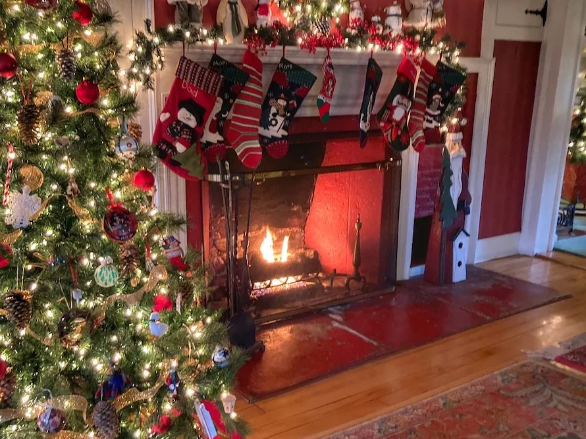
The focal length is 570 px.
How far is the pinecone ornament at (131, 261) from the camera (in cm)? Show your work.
Edges: (129, 242), (129, 276)
Real span: about 9.4 cm
Apparent span = 276 - 242 = 34 px
Depth = focal length * real span / apparent span = 570 * 9.4 / 34 = 157.6 cm
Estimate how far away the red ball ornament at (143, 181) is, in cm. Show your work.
Edges: (143, 168), (144, 191)
Real span: about 6.4 cm
Apparent span = sqrt((144 - 143)^2 + (191 - 168)^2) = 23 px
Depth = focal length * real span / apparent span = 570 * 6.4 / 23 = 158.6 cm
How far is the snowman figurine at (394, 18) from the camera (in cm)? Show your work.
Edges: (395, 1), (394, 36)
Real span: about 17.8 cm
Apparent span = sqrt((395 - 394)^2 + (36 - 1)^2) = 35 px
Depth = focal length * real span / apparent span = 570 * 17.8 / 35 = 289.9 cm
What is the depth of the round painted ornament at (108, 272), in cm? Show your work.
Edges: (107, 256), (107, 288)
Real span: about 8.3 cm
Apparent span = 288 - 256 = 32 px
Depth = focal length * real span / apparent span = 570 * 8.3 / 32 = 147.8 cm
